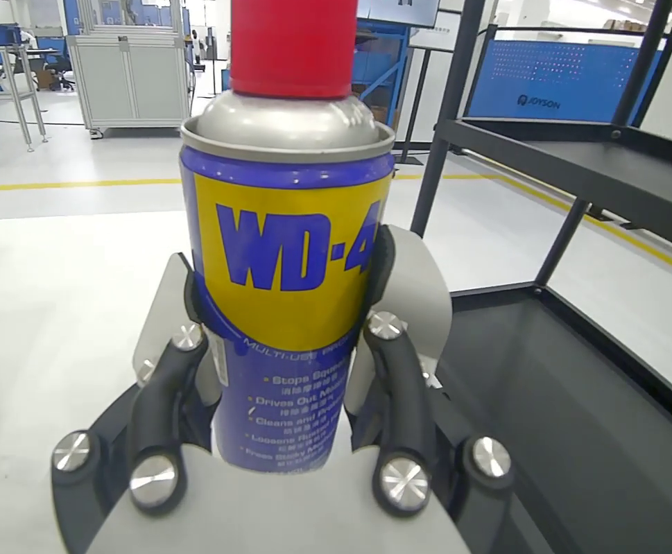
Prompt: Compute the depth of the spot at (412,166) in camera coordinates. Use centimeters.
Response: 307.9 centimeters.

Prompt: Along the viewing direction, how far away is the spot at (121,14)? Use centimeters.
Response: Approximately 263.3 centimeters.

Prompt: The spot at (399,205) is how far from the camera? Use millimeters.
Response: Maybe 2245 millimeters.

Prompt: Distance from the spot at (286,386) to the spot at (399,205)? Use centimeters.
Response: I'd say 223.9 centimeters.

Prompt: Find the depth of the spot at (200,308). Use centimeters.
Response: Close to 10.2 centimeters.

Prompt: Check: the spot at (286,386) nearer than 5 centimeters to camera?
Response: No

